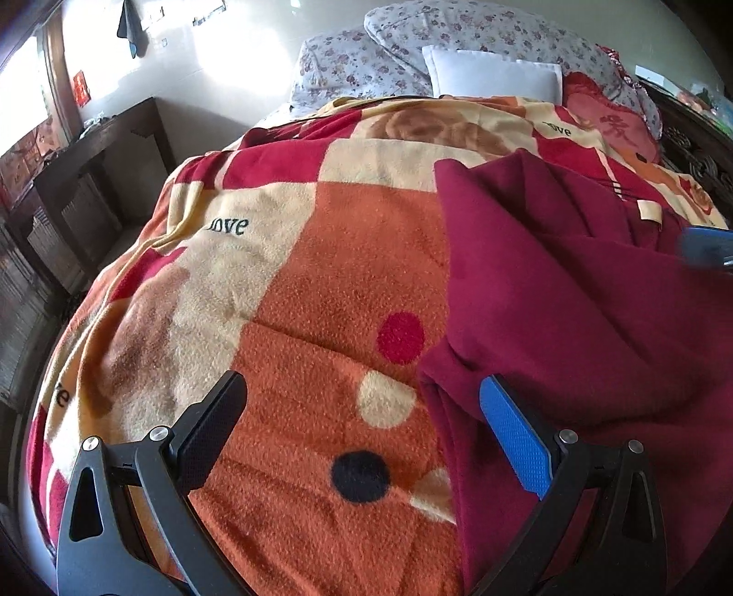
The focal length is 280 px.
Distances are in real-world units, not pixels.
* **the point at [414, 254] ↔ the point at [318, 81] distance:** 78.7cm
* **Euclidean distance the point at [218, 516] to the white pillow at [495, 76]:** 86.4cm
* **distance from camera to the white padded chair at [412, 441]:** Not in the image
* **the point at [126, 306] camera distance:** 17.9cm
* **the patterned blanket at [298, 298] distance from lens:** 17.3cm
